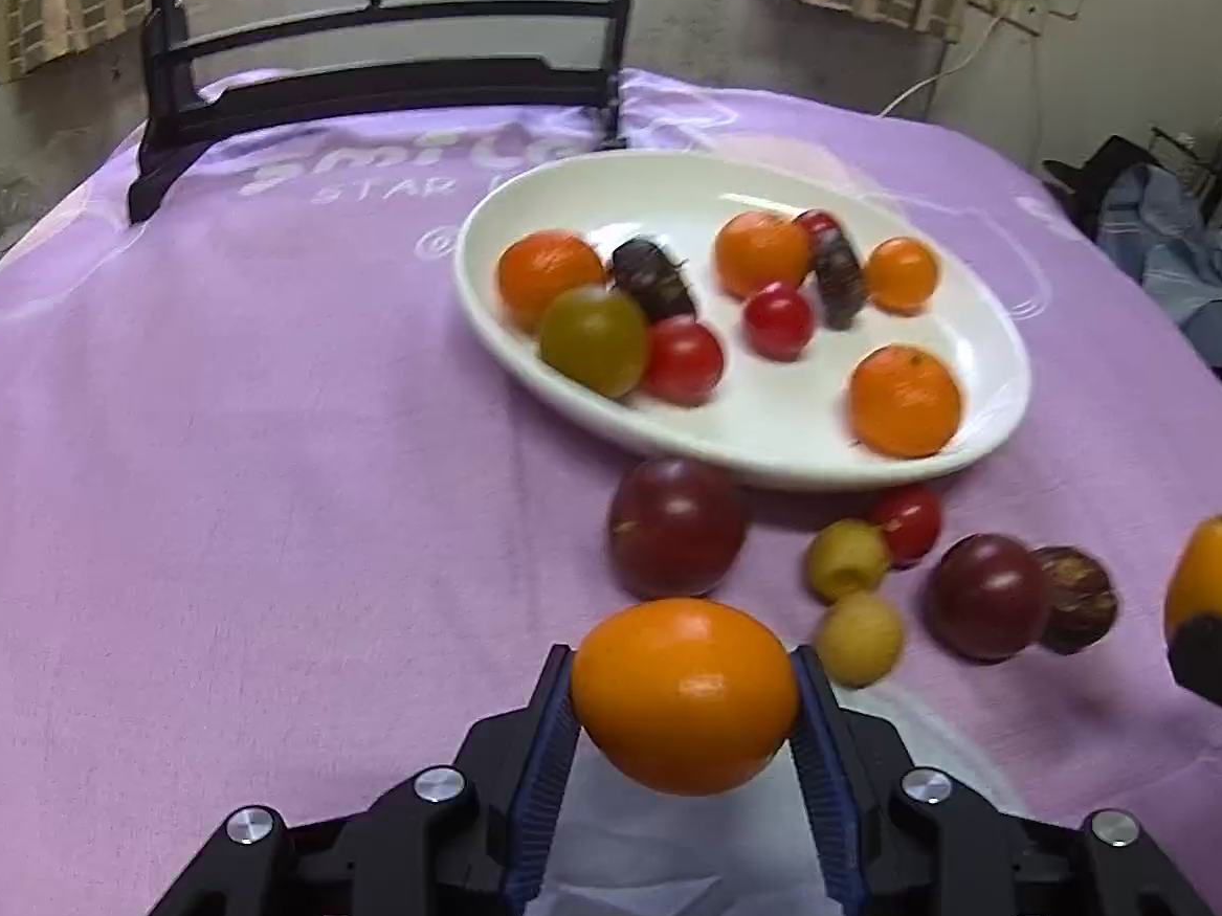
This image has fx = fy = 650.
Sliding the orange fruit seen at (684, 694) over to the dark red plum would move it in the image in this vertical direction: up.
If the orange fruit seen at (684, 694) were picked up and set down at the brown wrinkled fruit seen at (1072, 598), it would have traveled across the image to the right.
Since the dark red plum won't move, the brown wrinkled fruit seen at (1072, 598) must go to the left in the image to meet it.
the depth move for the white oval plate seen at (993, 339) to reach the dark red plum, relative to the camera, is closer
